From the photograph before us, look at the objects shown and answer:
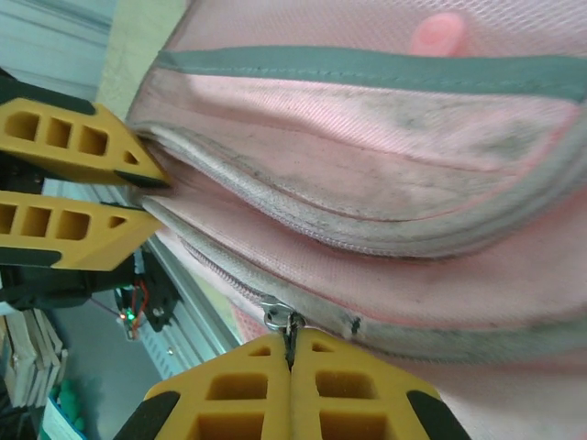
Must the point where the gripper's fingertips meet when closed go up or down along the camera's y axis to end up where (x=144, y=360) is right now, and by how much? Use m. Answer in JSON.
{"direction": "down", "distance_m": 0.166}

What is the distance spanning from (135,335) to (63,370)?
0.359 metres

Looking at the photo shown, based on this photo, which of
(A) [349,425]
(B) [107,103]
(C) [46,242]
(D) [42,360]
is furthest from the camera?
(D) [42,360]

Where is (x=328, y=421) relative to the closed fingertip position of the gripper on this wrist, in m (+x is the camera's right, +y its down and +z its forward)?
(0.005, -0.002, -0.035)

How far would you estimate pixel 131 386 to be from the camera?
53.4 centimetres

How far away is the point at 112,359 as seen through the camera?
1.888ft

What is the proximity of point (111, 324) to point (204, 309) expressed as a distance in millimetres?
267

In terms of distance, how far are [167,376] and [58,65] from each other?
49.0cm

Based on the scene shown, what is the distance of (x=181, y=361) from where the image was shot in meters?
0.438

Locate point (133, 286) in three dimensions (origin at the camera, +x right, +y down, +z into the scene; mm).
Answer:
(-216, 90, 477)

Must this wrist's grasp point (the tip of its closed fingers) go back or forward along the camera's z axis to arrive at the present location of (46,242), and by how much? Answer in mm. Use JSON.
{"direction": "forward", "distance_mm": 39}

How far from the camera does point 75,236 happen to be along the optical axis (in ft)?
0.454

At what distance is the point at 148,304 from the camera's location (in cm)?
46.5

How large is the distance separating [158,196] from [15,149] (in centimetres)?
5.1

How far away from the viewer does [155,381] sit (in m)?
0.485

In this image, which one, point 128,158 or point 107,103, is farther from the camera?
point 107,103

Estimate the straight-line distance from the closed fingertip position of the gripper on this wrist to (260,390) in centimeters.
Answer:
2.2

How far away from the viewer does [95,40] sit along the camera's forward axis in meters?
0.553

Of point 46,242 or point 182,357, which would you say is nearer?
point 46,242

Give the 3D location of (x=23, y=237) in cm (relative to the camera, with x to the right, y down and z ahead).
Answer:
(-10.0, 0.7, 13.0)

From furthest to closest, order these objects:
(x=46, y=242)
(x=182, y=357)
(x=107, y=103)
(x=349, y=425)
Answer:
(x=107, y=103) > (x=182, y=357) > (x=46, y=242) > (x=349, y=425)

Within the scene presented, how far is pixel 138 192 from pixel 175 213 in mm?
26

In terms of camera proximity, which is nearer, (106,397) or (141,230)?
(141,230)

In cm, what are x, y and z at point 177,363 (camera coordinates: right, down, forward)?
(-14.7, 18.0, 44.5)

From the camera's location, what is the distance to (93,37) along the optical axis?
549 millimetres

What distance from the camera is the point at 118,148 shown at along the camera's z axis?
0.465ft

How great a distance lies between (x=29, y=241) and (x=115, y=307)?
0.487 m
